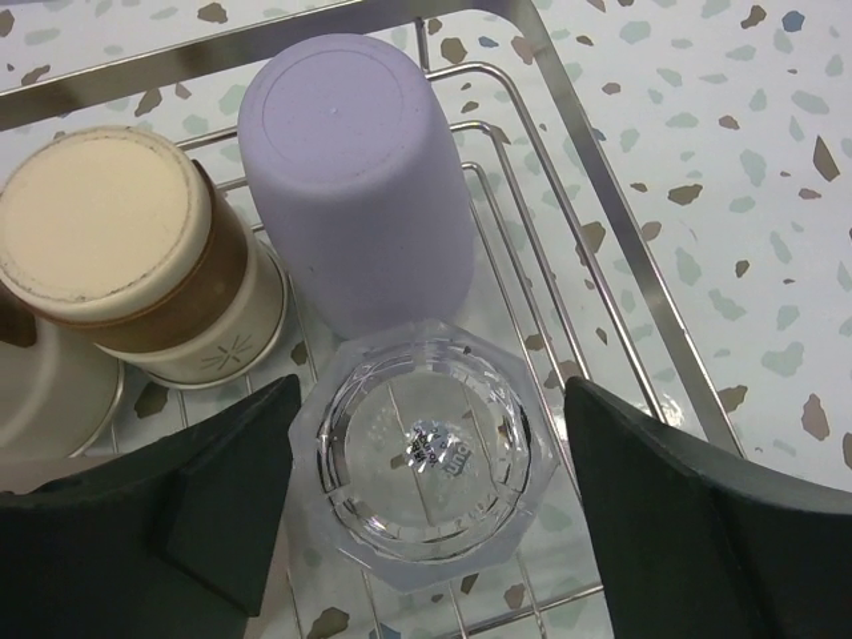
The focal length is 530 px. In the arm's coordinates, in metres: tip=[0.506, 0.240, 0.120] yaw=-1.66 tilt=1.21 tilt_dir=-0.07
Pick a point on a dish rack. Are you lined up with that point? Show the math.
Dish rack: at (222, 52)
Going straight down, the gripper lands at: (431, 390)
Offset right in the picture ≈ -0.069 m
Offset up in the picture ≈ 0.112 m
Picture right, in the arm's axes = (cos(yaw), sin(yaw)) = (cos(-1.66), sin(-1.66)) = (-0.089, -0.996)
Picture up, in the arm's axes = (-sin(yaw), cos(yaw)) = (0.996, -0.089)
Move = offset right * picture right + offset up * picture up = -0.069 * (-0.089, -0.996) + 0.112 * (0.996, -0.089) = (0.118, 0.059) m
Target = tip + move = (0.506, 0.240) + (0.118, 0.059) = (0.624, 0.299) m
Distance to move = sqrt(0.118^2 + 0.059^2) = 0.132 m
Lined up (within 0.02 m)? 0.132 >= 0.02, so no
